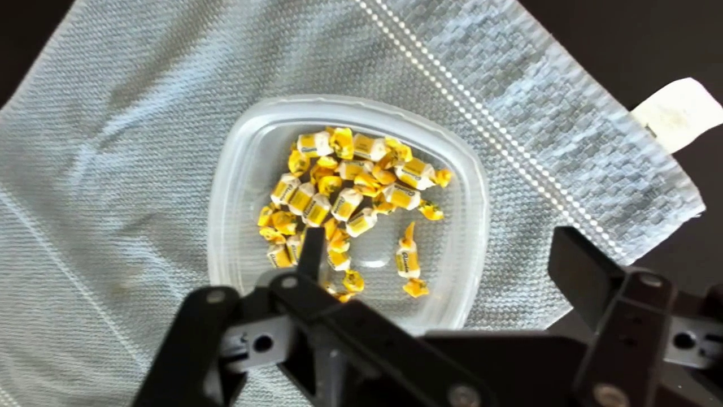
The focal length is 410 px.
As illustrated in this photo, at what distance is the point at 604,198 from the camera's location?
0.26 metres

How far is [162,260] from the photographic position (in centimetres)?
35.0

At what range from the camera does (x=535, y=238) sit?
0.899 ft

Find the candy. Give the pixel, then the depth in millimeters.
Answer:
(346, 204), 285 millimeters

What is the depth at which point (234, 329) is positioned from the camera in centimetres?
10.5

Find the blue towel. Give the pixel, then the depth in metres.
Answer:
[141,170], 0.341 metres

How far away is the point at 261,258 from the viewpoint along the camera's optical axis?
30.9 centimetres

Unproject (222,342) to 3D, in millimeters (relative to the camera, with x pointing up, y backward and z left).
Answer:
(-32, -95, 33)

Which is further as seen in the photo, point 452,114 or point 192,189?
point 192,189

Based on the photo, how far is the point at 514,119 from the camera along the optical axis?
26.3 centimetres

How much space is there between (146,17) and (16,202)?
209 mm

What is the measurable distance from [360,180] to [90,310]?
0.978 ft

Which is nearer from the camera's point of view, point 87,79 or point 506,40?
point 506,40

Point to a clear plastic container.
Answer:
(471, 170)

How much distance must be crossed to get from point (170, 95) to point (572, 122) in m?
0.29

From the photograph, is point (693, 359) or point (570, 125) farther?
point (570, 125)

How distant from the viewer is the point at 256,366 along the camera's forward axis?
4.57 inches

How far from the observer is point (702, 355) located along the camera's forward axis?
0.11 metres

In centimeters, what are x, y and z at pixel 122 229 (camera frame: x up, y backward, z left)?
(-2.1, -35.6, 20.7)

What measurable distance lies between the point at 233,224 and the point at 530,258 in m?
0.20
